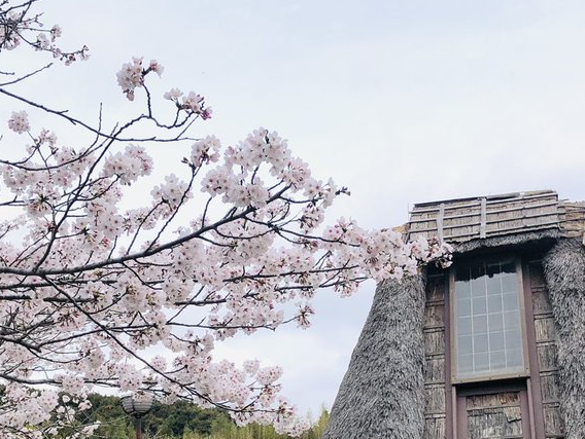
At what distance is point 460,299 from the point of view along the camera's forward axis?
10822mm

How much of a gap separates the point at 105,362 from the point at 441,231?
6130 mm

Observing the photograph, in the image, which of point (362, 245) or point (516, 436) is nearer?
point (362, 245)

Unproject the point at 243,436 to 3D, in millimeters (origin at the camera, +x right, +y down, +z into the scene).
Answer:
(-2364, 10515, 38516)

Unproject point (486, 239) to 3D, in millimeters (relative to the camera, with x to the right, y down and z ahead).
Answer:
(2563, 272, 10813)

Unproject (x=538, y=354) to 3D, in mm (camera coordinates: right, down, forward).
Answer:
(3017, 1661, 9907)

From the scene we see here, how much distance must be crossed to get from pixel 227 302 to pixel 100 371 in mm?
1864

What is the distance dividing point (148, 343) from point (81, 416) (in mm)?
12002

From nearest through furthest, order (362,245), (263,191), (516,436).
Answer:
(263,191) → (362,245) → (516,436)

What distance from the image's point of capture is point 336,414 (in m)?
10.1

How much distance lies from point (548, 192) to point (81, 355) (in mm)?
8040

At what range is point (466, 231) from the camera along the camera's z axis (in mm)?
10986

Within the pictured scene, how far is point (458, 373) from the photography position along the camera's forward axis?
1004 centimetres

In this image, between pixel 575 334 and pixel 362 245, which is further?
pixel 575 334

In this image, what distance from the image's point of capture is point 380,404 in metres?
9.53

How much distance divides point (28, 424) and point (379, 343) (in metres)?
4.35

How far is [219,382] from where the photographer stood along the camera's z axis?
5590 millimetres

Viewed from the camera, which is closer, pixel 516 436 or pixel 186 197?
pixel 186 197

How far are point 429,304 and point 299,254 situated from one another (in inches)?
251

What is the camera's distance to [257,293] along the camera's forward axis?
480 cm

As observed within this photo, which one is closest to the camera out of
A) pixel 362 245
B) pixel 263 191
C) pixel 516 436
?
pixel 263 191

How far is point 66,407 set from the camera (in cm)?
987

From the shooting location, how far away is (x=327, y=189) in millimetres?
4106
